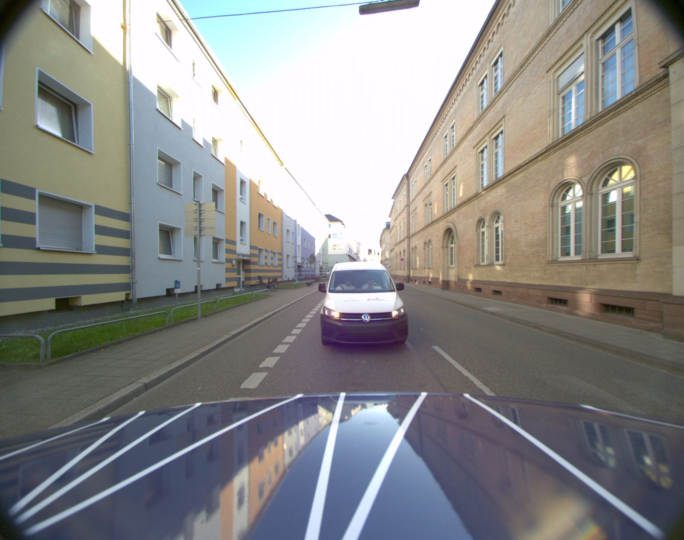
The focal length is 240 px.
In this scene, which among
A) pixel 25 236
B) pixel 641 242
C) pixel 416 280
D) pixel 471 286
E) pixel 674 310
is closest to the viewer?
pixel 674 310

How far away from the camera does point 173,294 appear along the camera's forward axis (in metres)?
9.80

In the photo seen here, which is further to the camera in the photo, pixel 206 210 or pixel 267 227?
pixel 267 227

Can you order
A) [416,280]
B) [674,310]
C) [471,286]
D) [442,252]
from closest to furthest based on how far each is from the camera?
[674,310] < [471,286] < [442,252] < [416,280]

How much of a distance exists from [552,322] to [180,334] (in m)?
10.7

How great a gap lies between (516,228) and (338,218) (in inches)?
2284

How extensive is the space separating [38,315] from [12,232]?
6.15ft

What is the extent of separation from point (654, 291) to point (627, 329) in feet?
3.62

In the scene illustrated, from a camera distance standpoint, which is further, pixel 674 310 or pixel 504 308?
pixel 504 308

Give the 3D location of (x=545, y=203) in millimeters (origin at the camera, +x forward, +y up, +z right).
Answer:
(8905, 2556, 7495)

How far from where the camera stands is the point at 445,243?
19180 millimetres

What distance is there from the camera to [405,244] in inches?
1263

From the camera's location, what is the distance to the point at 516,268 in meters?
10.5

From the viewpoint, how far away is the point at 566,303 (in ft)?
26.0

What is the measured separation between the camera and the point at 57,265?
5854 millimetres

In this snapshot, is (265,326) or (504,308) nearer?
(265,326)

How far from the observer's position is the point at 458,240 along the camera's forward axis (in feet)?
53.8

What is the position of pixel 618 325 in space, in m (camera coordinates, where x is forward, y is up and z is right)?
(6.31, -1.39, 7.22)

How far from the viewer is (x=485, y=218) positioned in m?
12.9

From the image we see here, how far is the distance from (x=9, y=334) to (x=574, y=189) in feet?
51.1

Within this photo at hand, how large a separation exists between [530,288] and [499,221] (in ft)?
13.7

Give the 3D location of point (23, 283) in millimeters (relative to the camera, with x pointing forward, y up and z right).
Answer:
(5226, -225, -6953)

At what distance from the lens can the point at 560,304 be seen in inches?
334
